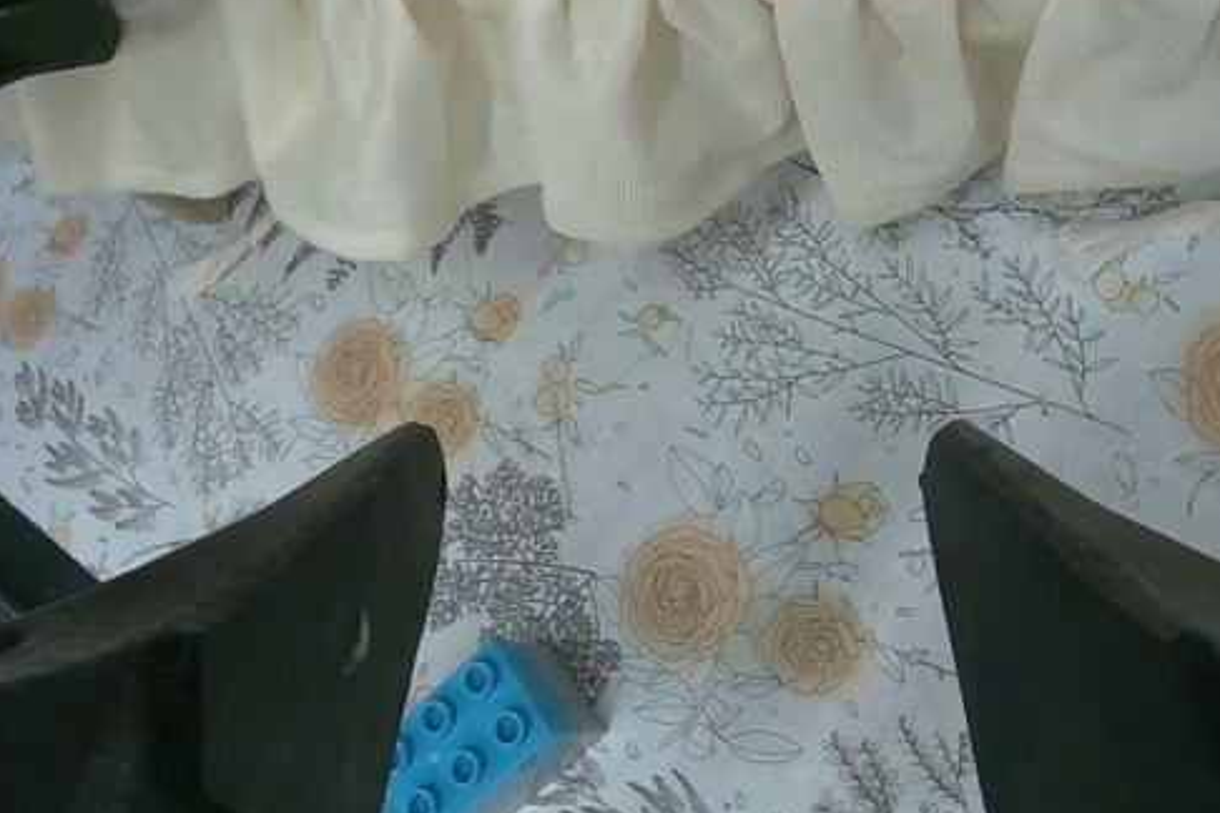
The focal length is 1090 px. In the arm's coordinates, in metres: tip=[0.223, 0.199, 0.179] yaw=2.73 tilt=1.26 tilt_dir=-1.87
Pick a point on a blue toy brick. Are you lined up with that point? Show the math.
Blue toy brick: at (503, 721)
Where the gripper would land, going straight down: (904, 588)
Error right in the image ≈ -0.102 m
Error up in the image ≈ -0.034 m
Image right, in the arm's axes = (cos(yaw), sin(yaw)) = (cos(2.73), sin(2.73)) = (-0.916, 0.400)
Image up, in the arm's axes = (-sin(yaw), cos(yaw)) = (-0.400, -0.916)
Move = error right × image right + error up × image up = -0.102 × (-0.916, 0.400) + (-0.034) × (-0.400, -0.916) = (0.107, -0.010) m
Target = tip + move = (0.223, 0.199) + (0.107, -0.010) = (0.330, 0.189) m
Distance to move = √(0.107² + (-0.010)²) = 0.107 m
Lined up (within 0.02 m)? 0.107 ≥ 0.02, so no
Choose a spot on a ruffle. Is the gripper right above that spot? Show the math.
Ruffle: at (400, 76)
Where the gripper would land, going straight down: (904, 588)
Error right in the image ≈ -0.099 m
Error up in the image ≈ 0.118 m
Image right, in the arm's axes = (cos(yaw), sin(yaw)) = (cos(2.73), sin(2.73)) = (-0.916, 0.400)
Image up, in the arm's axes = (-sin(yaw), cos(yaw)) = (-0.400, -0.916)
Move = error right × image right + error up × image up = -0.099 × (-0.916, 0.400) + 0.118 × (-0.400, -0.916) = (0.043, -0.148) m
Target = tip + move = (0.223, 0.199) + (0.043, -0.148) = (0.266, 0.051) m
Distance to move = √(0.043² + (-0.148)²) = 0.154 m
Lined up (within 0.02 m)? 0.154 ≥ 0.02, so no
